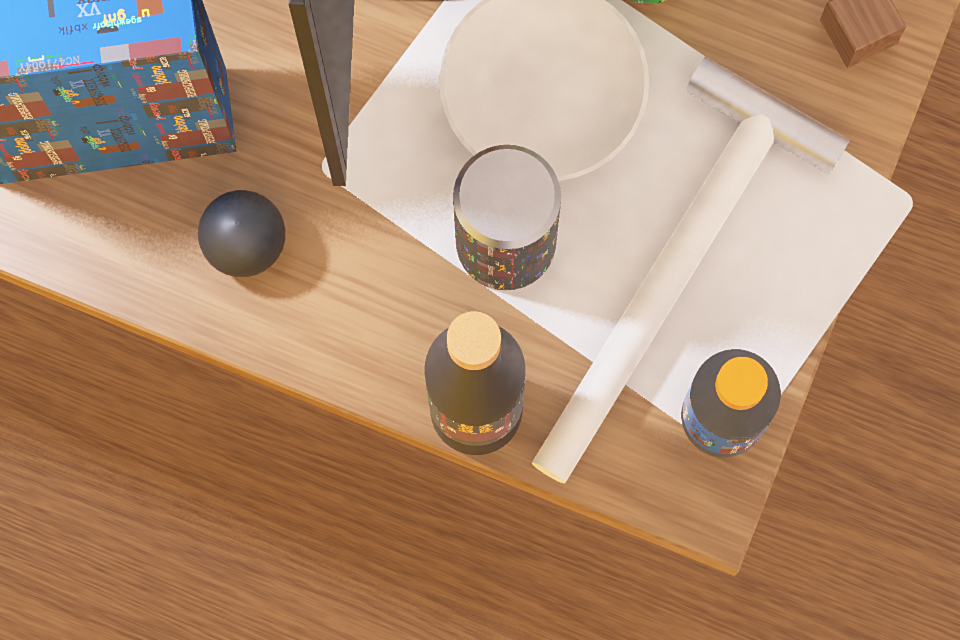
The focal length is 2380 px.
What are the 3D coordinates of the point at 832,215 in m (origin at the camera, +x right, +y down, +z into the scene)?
(0.233, -0.069, 1.567)

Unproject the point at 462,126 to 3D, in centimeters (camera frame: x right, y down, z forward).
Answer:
(-1.1, -12.7, 155.7)

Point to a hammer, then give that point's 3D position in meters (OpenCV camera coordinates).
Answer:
(687, 246), at (0.134, -0.048, 1.537)

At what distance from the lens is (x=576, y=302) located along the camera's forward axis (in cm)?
155.6

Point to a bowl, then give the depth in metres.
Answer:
[546,80], 1.583 metres

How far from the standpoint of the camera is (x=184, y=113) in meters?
1.483

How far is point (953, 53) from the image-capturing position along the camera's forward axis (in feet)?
7.301

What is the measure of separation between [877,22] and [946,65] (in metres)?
0.691

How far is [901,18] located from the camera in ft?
5.109

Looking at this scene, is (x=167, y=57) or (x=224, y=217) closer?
(x=167, y=57)

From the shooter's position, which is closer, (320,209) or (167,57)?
(167,57)

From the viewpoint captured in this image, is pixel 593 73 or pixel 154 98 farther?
pixel 593 73

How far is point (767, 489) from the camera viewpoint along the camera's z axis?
1.531m

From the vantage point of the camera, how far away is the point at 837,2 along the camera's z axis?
61.38 inches

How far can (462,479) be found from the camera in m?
2.143

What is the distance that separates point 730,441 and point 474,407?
17.9cm

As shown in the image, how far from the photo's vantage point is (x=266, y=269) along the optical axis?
1.537 metres

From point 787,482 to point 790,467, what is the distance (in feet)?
0.046

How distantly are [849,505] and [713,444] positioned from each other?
26.54 inches
